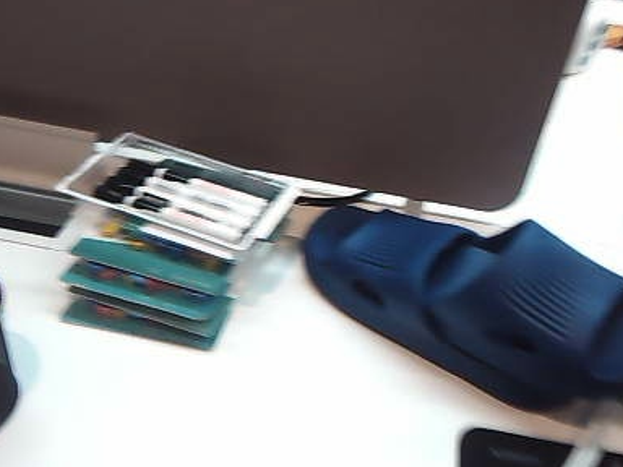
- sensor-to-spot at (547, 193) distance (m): 0.814
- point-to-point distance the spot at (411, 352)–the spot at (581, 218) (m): 0.293
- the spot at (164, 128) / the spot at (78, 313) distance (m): 0.224
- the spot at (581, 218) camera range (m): 0.782
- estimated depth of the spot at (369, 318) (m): 0.619
